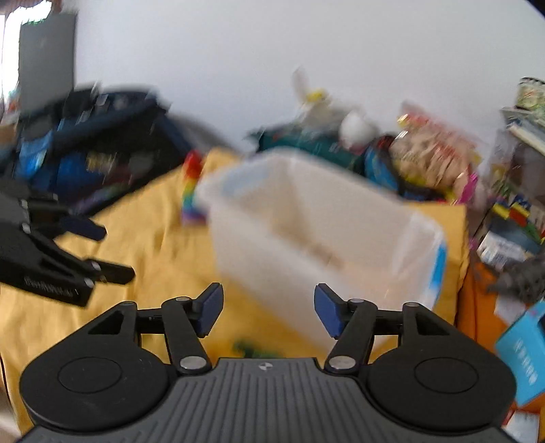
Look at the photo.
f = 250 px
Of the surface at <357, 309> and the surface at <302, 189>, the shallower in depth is the surface at <357, 309>.
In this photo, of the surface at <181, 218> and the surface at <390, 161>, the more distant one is the surface at <390, 161>.
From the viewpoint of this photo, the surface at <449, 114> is 502 millimeters away.
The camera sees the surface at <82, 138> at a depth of 411 millimeters.
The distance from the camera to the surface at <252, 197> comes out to 355 millimeters.
